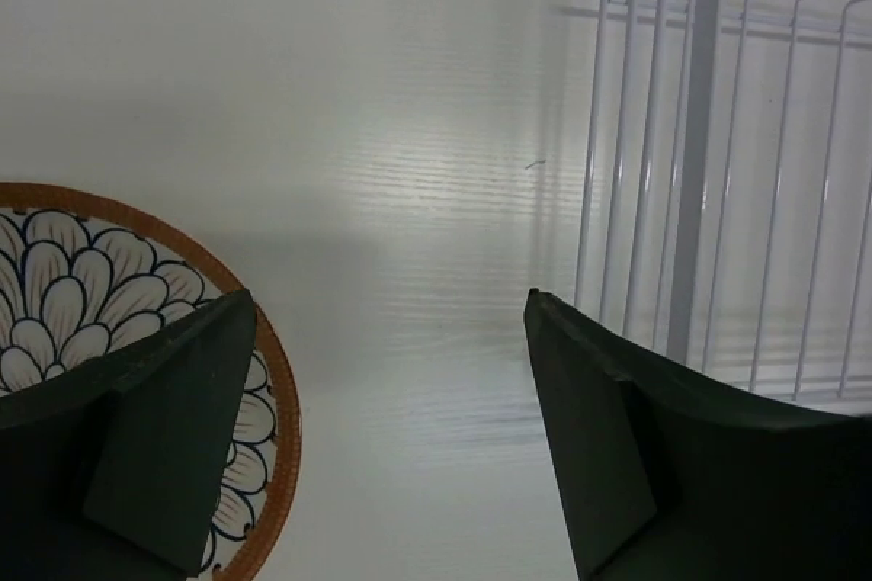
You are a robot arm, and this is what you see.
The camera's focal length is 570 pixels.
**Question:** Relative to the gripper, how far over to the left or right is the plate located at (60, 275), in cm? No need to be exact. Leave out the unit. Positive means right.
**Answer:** -13

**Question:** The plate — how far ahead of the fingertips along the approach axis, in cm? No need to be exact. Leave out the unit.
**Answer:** 5

